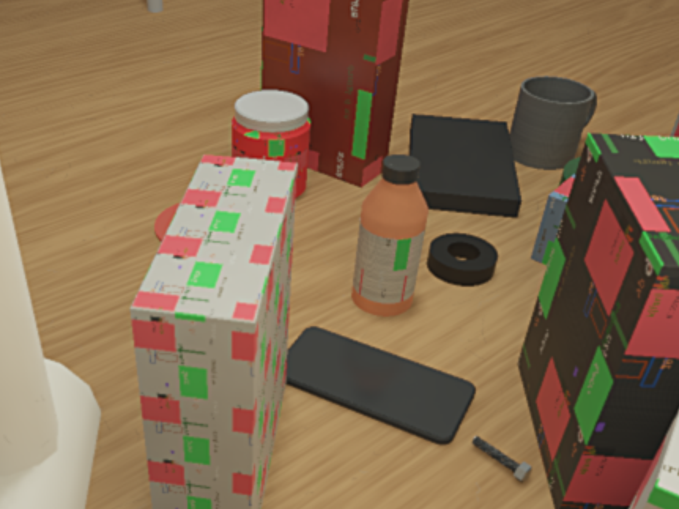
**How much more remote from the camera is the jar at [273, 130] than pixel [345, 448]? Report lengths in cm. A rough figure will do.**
23 cm

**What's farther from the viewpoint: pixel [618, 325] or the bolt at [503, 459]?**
The bolt at [503, 459]

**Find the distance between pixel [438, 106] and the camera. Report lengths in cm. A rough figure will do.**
111 cm

